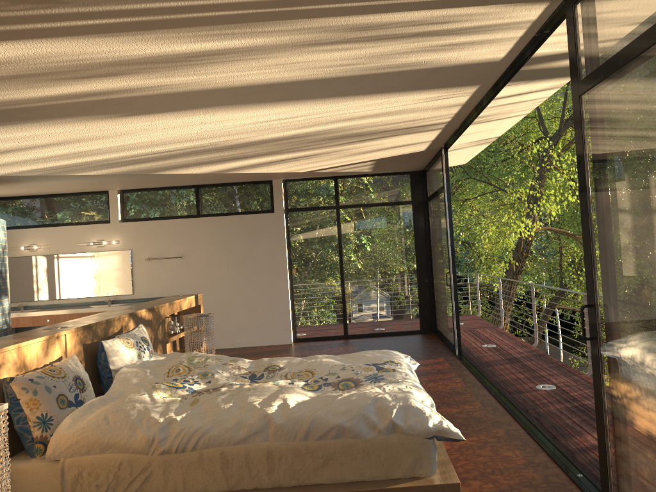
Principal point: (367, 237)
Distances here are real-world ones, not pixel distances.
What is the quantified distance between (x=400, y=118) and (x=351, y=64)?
65.9 inches

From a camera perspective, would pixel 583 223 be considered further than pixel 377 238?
No

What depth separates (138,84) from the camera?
8.57 feet

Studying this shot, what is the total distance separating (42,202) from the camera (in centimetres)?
855

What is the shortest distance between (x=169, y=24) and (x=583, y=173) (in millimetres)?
1905

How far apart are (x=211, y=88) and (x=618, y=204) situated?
2.01 m

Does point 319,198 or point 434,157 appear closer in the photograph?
point 434,157

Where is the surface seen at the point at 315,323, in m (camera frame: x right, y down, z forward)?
(-0.79, 1.30, 8.60)

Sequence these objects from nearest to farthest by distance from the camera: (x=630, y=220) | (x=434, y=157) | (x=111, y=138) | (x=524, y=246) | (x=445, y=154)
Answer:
(x=630, y=220) < (x=111, y=138) < (x=445, y=154) < (x=434, y=157) < (x=524, y=246)

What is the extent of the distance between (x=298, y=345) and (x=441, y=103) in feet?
16.2

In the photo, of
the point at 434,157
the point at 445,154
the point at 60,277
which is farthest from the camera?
the point at 60,277

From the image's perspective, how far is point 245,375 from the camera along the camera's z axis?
3587 millimetres

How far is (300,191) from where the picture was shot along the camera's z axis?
28.3ft

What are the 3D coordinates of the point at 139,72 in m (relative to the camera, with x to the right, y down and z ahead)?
(-1.00, -0.72, 2.48)

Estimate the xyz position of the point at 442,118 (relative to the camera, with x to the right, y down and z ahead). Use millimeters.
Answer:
(662, -1055, 5007)

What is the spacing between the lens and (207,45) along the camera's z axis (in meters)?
2.35

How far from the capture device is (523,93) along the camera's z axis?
4.80 metres

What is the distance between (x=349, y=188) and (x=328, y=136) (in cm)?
397

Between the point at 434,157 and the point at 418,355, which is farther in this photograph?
the point at 434,157

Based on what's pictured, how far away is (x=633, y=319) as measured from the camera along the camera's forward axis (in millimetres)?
2283

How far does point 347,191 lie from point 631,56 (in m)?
6.64

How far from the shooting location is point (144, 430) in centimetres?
263

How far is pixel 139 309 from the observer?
14.9ft
